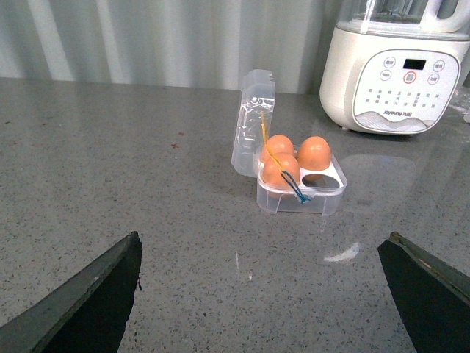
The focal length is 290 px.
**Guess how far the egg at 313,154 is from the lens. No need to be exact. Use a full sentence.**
Measured from the camera, the egg at 313,154 is 35 centimeters away.

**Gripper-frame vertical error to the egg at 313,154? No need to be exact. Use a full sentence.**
The up/down move of the end effector in its own frame that lines it up with the egg at 313,154 is 8 centimeters down.

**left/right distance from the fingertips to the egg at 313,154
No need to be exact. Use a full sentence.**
In the left-right direction, the egg at 313,154 is displaced from the claw by 9 centimeters to the right.

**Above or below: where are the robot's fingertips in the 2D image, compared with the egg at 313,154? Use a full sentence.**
The robot's fingertips appear below the egg at 313,154 in the 2D image.

